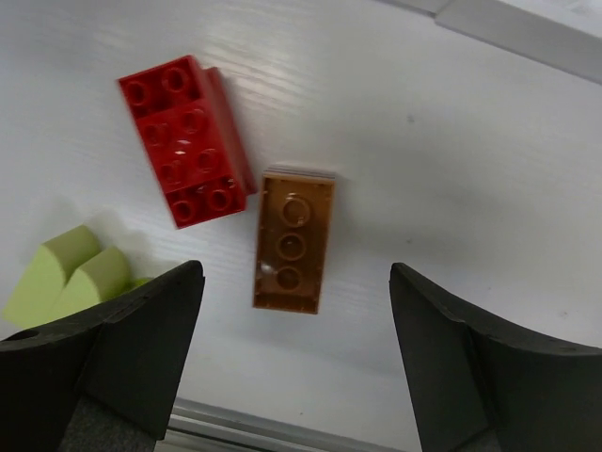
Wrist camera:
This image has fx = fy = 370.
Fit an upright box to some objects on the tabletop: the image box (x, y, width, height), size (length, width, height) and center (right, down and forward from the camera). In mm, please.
- red toy brick: [119, 56, 138, 172]; [62, 33, 41]; [-45, -37, 164] mm

